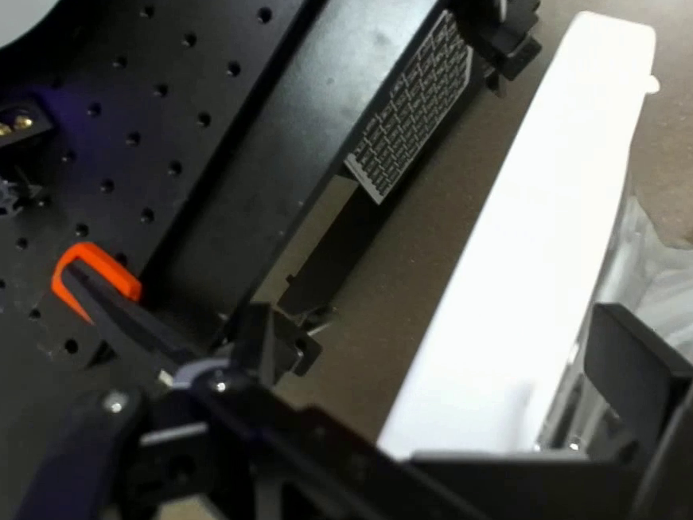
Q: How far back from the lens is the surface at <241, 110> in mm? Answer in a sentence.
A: From the lens, the surface at <241, 110> is about 234 mm away.
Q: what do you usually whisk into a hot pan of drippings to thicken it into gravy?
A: flour
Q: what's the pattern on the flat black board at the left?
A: a grid of small round holes
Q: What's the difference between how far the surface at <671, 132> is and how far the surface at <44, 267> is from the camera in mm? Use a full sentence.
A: The depth of the surface at <671, 132> minus the depth of the surface at <44, 267> comes out to 552 mm.
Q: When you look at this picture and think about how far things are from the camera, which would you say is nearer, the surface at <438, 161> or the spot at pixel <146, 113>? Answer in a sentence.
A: In this photo, of the surface at <438, 161> and the spot at pixel <146, 113>, the one closer to the camera is the spot at pixel <146, 113>.
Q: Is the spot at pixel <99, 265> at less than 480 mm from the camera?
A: yes
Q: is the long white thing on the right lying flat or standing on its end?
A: can't really tell from this angle
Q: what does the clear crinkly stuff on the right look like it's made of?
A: thin clear plastic
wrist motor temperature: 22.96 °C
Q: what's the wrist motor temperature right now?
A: the wrist motor is at 22.96 °c.
